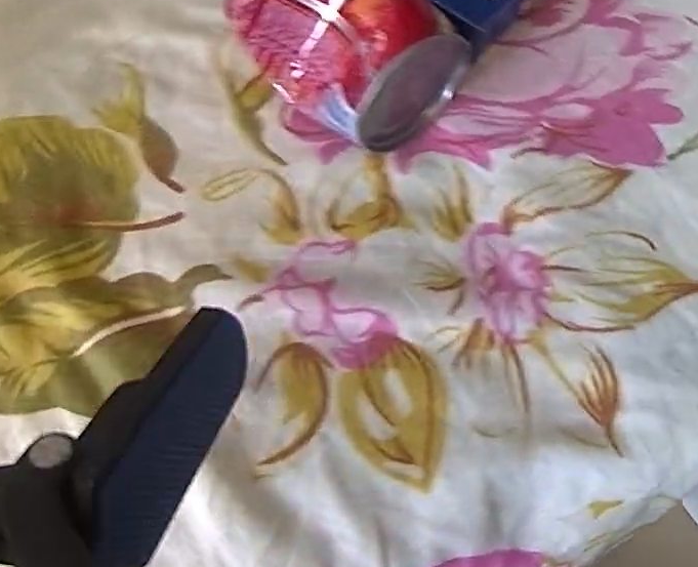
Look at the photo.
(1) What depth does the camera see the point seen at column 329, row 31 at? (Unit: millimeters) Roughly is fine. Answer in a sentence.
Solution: The z-distance from the camera to the point seen at column 329, row 31 is 199 mm.
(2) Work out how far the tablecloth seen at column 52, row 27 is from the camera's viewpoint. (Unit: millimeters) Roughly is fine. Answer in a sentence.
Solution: The scene depth at the tablecloth seen at column 52, row 27 is 243 mm.
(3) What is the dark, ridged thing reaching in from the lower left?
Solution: A gripper finger
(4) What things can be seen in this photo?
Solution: A flower-patterned cloth, a shiny red item with a round grey end, part of a dark blue object, and a dark gripper finger.
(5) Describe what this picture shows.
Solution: A dark gripper finger is over a pale cloth printed with pink flowers and yellow-green leaves, with a shiny red item and part of a dark blue object near the top.
